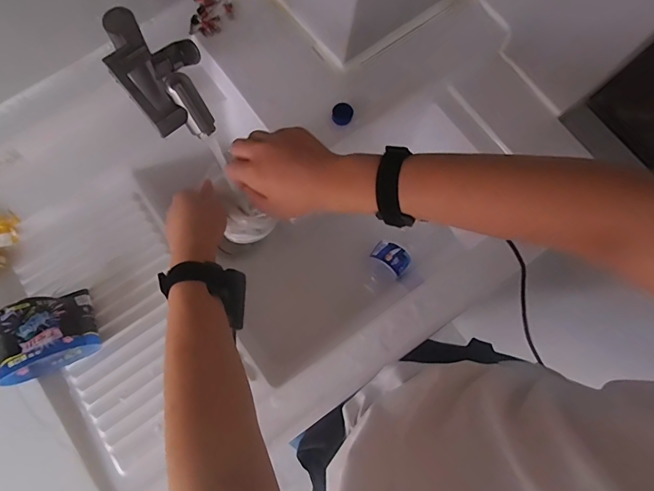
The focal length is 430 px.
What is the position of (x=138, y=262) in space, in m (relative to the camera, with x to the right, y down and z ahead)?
(-0.279, 0.026, 0.596)

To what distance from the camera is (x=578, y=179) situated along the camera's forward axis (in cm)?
36.1

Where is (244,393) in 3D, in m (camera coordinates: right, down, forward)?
(-0.075, 0.130, 0.362)

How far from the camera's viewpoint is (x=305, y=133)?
0.463 meters

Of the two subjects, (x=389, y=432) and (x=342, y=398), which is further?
(x=342, y=398)

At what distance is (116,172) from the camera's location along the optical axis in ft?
2.113

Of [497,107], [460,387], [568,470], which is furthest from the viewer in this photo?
[497,107]

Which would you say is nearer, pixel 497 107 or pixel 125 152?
pixel 125 152

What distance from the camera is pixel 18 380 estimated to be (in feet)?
1.702

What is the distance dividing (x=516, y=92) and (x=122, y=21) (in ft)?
1.891

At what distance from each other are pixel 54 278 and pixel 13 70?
0.977 ft

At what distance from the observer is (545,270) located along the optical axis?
553 mm

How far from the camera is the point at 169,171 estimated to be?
68.5 centimetres

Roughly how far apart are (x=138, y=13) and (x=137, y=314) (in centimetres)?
44.5

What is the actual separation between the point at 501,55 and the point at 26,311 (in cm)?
78.2

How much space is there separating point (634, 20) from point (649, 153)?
232 mm

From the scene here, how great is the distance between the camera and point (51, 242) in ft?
2.008

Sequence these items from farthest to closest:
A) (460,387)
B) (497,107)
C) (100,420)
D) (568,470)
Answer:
(497,107)
(100,420)
(460,387)
(568,470)

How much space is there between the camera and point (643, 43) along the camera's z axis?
60.3 cm

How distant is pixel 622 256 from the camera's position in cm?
33.9

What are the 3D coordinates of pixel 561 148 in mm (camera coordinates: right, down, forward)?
(344, -142, 694)

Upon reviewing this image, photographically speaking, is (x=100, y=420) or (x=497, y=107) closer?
(x=100, y=420)

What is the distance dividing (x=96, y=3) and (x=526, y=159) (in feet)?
1.936
